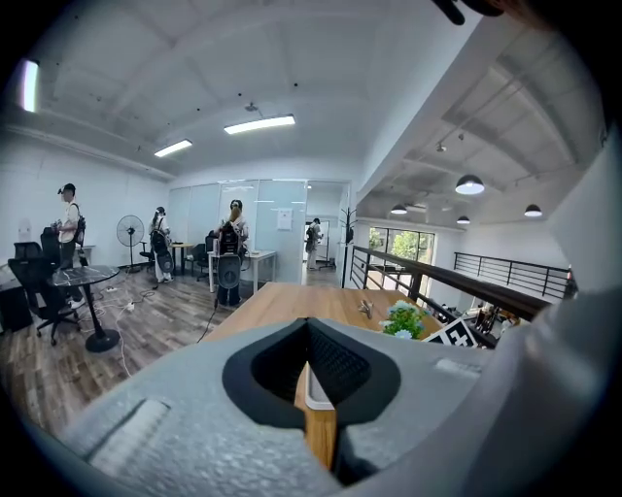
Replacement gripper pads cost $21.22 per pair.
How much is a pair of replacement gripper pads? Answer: $21.22
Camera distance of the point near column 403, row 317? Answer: 0.29 m.
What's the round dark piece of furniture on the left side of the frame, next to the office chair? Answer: a small round table
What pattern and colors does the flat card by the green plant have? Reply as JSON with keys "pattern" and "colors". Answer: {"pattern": "blocky square marker", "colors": ["black", "white"]}
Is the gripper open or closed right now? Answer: Slightly open
